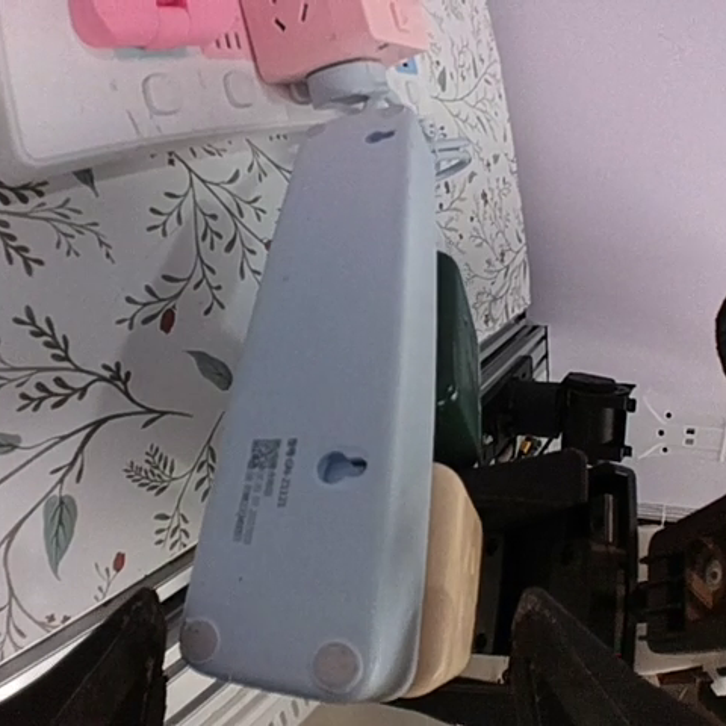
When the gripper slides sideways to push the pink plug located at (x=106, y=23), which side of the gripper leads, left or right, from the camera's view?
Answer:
Left
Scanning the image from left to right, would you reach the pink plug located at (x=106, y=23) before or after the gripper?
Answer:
Before
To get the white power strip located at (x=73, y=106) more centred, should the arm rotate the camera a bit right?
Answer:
No
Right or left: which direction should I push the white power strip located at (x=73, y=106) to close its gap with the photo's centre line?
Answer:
Right
